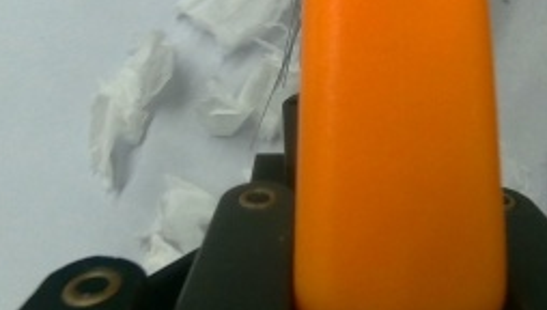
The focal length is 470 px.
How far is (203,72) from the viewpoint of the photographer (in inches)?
8.77

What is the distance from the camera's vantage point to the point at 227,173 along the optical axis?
0.202 m

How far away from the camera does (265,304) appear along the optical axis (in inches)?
2.39

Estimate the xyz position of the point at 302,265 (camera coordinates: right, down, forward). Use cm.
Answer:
(0.4, 1.6, 6.5)

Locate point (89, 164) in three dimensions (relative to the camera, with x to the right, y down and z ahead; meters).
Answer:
(-0.082, 0.005, 0.220)

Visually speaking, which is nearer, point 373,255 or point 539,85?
point 373,255

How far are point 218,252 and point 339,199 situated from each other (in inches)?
0.85

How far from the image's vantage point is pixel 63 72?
0.242 m

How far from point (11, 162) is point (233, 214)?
0.613ft

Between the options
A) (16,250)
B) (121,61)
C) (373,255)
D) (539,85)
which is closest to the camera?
(373,255)

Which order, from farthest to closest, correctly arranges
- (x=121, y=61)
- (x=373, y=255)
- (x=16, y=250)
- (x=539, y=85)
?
(x=121, y=61), (x=16, y=250), (x=539, y=85), (x=373, y=255)

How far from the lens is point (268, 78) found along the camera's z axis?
0.211 metres

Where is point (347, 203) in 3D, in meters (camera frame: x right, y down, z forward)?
(0.010, 0.006, 0.061)

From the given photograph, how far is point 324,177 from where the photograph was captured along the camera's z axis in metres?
0.063

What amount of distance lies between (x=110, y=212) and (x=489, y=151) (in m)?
0.179

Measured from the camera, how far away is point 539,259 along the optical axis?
65 mm

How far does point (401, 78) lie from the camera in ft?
0.209

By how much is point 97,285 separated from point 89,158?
165 mm

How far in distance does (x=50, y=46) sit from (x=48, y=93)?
27mm

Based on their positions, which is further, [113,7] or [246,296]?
[113,7]

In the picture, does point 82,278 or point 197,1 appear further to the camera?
point 197,1

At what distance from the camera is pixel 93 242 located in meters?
0.206
